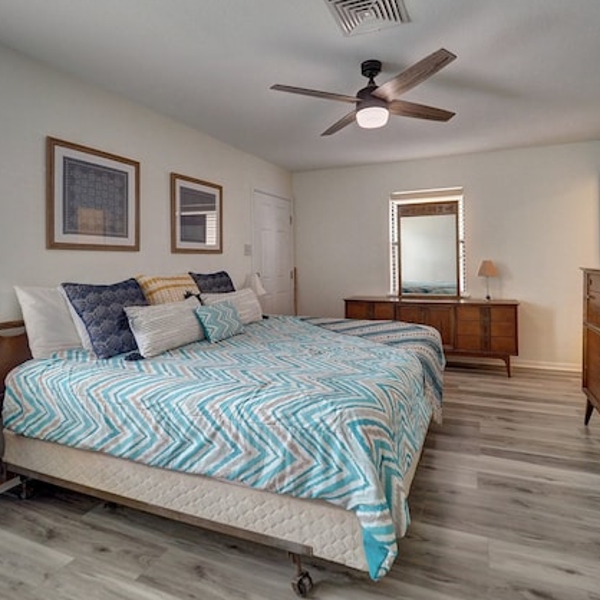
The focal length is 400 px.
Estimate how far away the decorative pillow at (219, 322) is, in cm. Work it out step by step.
Edges: (212, 303), (226, 339)
Actual size: about 27.2 cm
Size in pixels = sqrt((226 - 212)^2 + (339 - 303)^2) = 39 px
Depth = focal length * actual size / size in pixels = 400 * 27.2 / 39 = 279.0 cm
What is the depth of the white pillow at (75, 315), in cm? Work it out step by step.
Edges: (61, 284), (89, 352)
Actual size: about 44.1 cm
Size in pixels = sqrt((89 - 61)^2 + (352 - 284)^2) = 74 px
Depth = focal length * actual size / size in pixels = 400 * 44.1 / 74 = 238.4 cm
